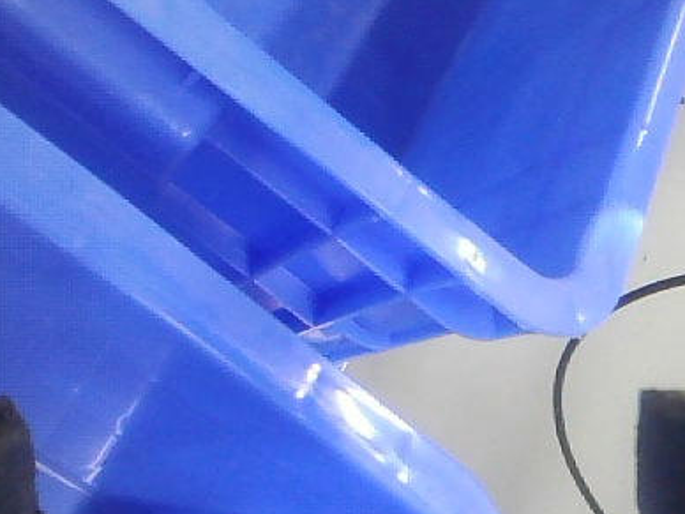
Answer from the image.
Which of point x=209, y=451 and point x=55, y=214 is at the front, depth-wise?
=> point x=55, y=214
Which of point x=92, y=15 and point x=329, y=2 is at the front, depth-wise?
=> point x=92, y=15
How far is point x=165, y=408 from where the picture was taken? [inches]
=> 8.0
